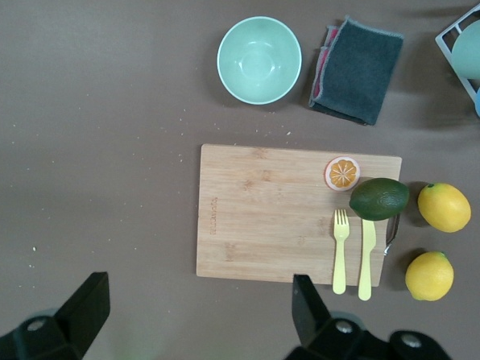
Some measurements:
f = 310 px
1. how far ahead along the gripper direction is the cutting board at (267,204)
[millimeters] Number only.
357
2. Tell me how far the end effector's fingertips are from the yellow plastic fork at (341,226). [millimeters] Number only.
410
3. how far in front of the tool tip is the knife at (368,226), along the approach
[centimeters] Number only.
35.1
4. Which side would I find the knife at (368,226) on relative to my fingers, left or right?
right
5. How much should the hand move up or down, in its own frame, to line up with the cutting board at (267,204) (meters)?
0.044 down
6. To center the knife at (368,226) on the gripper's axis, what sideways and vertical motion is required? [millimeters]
258 to the right, 81 down
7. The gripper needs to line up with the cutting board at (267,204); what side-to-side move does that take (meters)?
0.087 to the right
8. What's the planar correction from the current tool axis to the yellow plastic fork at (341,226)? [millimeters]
208 to the right, 78 down
